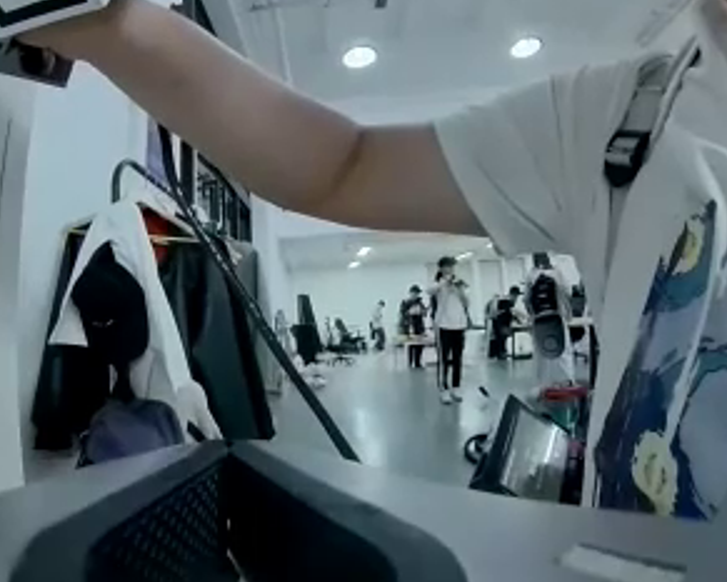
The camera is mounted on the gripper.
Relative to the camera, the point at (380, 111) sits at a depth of 620 centimetres.
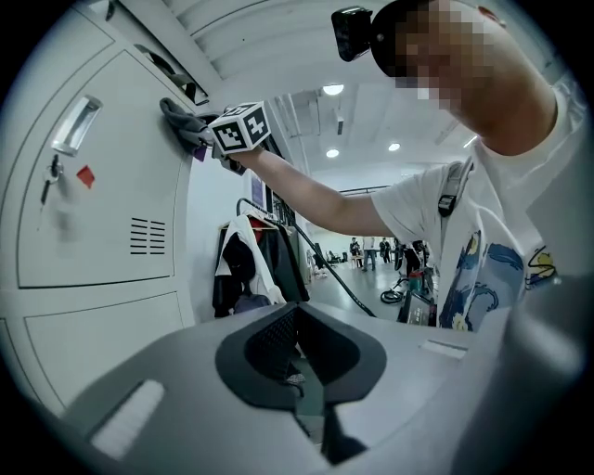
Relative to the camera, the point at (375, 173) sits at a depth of 570 centimetres.
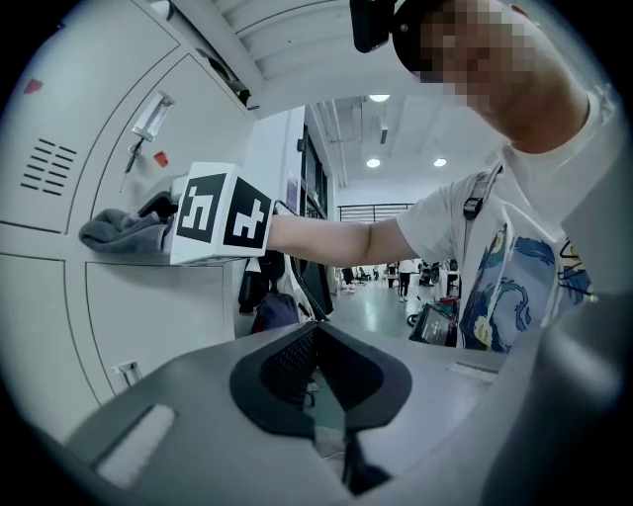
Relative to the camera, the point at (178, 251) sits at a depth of 10 centimetres.
